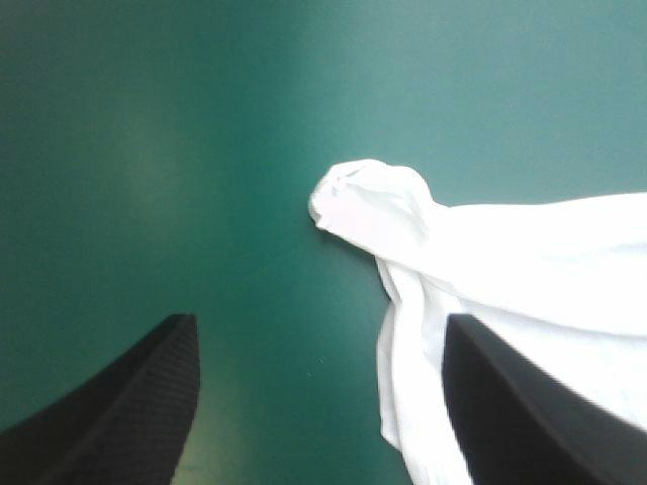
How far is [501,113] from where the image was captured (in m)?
0.406

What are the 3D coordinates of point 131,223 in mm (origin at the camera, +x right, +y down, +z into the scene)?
(-160, 5, 428)

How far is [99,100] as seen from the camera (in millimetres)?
464

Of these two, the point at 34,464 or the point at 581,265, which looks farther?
the point at 581,265

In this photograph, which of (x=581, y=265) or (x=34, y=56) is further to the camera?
(x=34, y=56)

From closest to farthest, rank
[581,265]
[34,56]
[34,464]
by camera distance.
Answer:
1. [34,464]
2. [581,265]
3. [34,56]

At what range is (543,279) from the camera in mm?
367

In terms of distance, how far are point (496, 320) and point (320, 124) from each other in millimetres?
210

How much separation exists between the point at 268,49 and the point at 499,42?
199 millimetres

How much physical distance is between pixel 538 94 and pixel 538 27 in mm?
61

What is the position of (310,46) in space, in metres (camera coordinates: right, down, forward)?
(-0.008, -0.152, 0.446)

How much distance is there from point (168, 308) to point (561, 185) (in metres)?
0.323

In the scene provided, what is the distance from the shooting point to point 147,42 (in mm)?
472

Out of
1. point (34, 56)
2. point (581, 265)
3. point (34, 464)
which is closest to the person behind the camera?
point (34, 464)

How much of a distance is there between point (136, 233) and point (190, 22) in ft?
0.672

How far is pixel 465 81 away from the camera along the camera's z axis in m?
0.417

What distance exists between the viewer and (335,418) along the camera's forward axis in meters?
0.365

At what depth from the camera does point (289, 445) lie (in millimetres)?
365

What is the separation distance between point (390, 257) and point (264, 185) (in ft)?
0.399

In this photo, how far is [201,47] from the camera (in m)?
0.462

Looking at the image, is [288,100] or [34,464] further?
[288,100]

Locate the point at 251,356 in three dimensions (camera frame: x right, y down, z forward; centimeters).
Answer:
(-5.2, 10.7, 38.5)

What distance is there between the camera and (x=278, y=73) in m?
0.445
